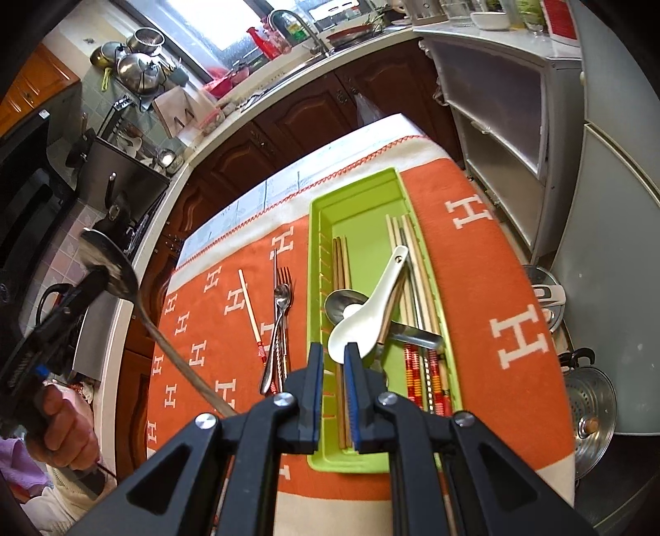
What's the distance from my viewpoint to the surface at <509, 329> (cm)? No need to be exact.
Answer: 17 cm.
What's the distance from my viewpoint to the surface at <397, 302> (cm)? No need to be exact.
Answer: 23 cm.
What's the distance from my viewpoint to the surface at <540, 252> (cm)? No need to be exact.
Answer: 62 cm.
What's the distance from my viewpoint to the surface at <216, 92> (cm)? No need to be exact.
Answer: 105 cm.
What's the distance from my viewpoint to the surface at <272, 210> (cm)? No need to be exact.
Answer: 44 cm.
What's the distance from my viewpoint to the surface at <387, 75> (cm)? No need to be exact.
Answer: 69 cm.
